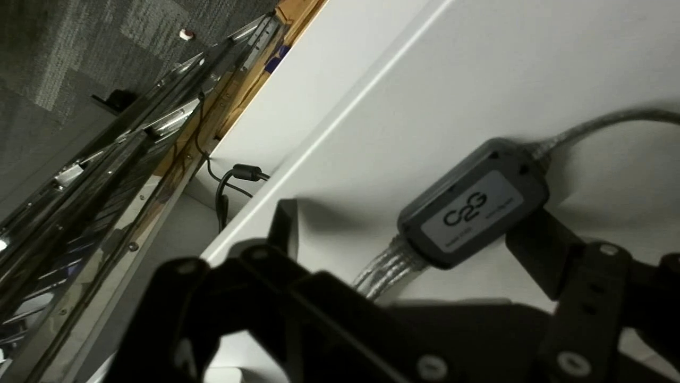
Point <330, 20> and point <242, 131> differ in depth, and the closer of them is point <330, 20>.
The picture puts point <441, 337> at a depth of 7.4 centimetres.
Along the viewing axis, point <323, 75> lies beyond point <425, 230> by 33.9 centimetres.
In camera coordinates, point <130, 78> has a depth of 164.4 centimetres.
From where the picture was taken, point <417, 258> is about 16.3 centimetres away.
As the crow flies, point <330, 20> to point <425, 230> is 37.9 centimetres.
